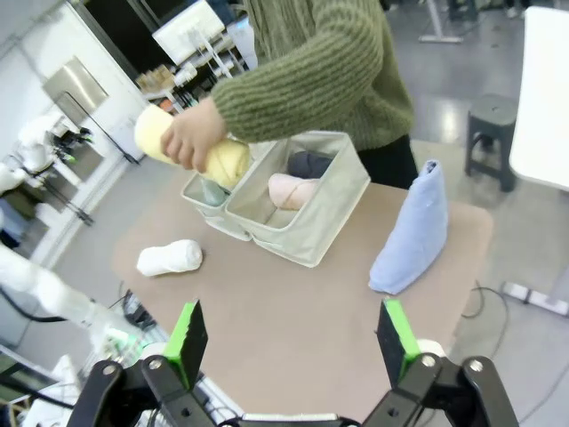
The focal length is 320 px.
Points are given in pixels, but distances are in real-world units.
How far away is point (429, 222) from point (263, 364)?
16.73 inches

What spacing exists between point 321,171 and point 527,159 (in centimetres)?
51.6

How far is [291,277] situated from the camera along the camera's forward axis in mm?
722

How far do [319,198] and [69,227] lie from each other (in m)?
4.224

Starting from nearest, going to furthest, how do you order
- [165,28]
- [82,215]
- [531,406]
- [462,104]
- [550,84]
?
[550,84] < [531,406] < [462,104] < [165,28] < [82,215]

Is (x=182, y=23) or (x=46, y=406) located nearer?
(x=46, y=406)

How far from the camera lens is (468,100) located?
2060 mm

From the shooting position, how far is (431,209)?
0.507 metres

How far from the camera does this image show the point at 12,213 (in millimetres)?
2851

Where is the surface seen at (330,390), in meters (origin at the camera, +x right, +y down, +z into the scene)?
(0.075, 0.307, 0.528)

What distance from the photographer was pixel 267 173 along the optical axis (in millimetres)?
827

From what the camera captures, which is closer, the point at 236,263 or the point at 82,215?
the point at 236,263

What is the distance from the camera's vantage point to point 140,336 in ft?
3.403

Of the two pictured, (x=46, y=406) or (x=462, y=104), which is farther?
(x=462, y=104)

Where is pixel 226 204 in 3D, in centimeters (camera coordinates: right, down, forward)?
(-14.9, -3.9, 76.2)

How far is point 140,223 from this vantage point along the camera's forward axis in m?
1.205

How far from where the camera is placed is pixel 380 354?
1.731ft

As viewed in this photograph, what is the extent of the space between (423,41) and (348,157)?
3.027m

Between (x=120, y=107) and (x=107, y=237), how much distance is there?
2020 mm

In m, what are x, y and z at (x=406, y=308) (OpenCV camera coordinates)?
(0.218, 0.163, 0.558)

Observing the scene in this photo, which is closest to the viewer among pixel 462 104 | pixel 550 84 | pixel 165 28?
pixel 550 84

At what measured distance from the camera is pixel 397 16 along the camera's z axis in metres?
3.507

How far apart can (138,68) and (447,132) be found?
14.175 ft
